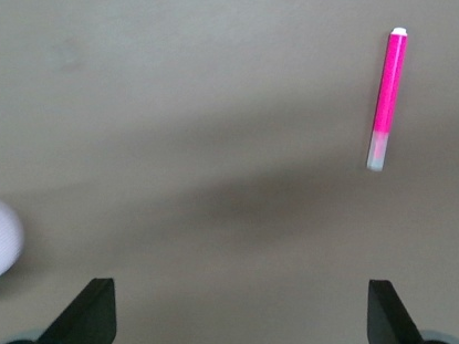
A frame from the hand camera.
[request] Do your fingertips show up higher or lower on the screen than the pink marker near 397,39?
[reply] Lower.
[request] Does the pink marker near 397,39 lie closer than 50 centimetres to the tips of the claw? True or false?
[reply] True.
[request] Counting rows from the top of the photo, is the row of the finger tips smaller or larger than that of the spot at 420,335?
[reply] Smaller.
